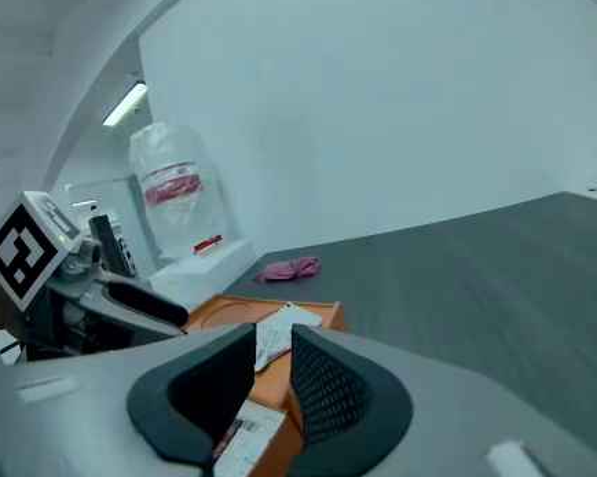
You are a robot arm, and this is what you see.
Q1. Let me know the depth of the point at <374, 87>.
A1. About 0.521 meters

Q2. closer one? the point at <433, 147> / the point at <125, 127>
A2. The point at <433, 147>

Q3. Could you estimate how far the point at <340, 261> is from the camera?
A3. About 0.559 meters

